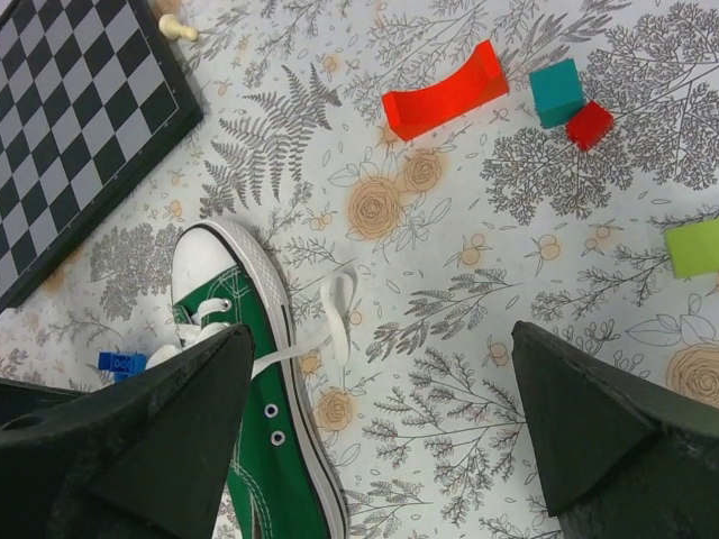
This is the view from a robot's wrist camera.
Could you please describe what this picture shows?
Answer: A robot gripper's dark fingers reach over a floral-patterned surface holding a green and white sneaker, a checkered board, a pale chess piece and several colourful blocks.
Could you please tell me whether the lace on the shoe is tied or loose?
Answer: The shoe's white lace is loose, with part of it trailing onto the patterned surface.
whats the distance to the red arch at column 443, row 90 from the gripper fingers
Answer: Around 22.0 centimetres.
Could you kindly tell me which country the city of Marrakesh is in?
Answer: Marrakesh is in Morocco.
